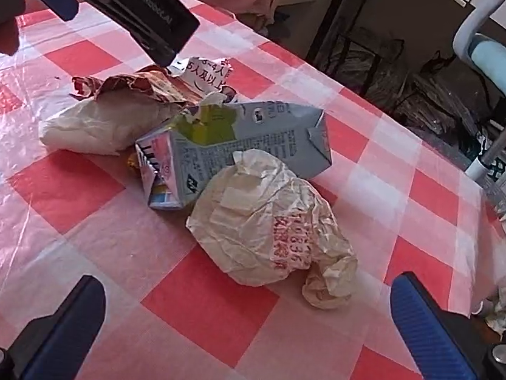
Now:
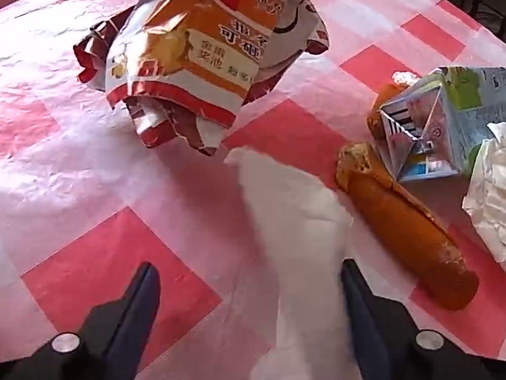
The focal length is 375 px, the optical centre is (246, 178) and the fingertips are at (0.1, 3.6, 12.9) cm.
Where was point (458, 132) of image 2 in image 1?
[192, 166]
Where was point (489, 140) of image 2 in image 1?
[229, 167]
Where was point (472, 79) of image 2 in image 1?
[228, 115]
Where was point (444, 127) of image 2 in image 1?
[170, 163]
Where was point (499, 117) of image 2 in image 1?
[254, 147]
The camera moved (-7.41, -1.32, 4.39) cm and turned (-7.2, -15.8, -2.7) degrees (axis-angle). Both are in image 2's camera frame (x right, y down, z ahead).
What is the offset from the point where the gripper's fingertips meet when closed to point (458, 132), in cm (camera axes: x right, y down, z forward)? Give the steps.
In image 1: (192, 166)
Lens distortion: too large to triangulate
Estimated depth: about 14.6 cm
Right of the camera: about 9.4 cm
Down from the camera: about -2.0 cm
Offset = (right, down, depth) - fingertips = (9.4, -2.0, 14.6) - (0.1, 3.6, 12.9) = (9.3, -5.6, 1.7) cm
Is that point where the fingertips would close? no
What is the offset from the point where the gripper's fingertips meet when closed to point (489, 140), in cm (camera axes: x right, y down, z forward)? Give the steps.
In image 1: (229, 167)
Lens distortion: too large to triangulate
Estimated depth: about 16.1 cm
Right of the camera: about 12.3 cm
Down from the camera: about -1.9 cm
Offset = (right, down, depth) - fingertips = (12.3, -1.9, 16.1) - (0.1, 3.6, 12.9) = (12.2, -5.5, 3.2) cm
Is that point where the fingertips would close? no
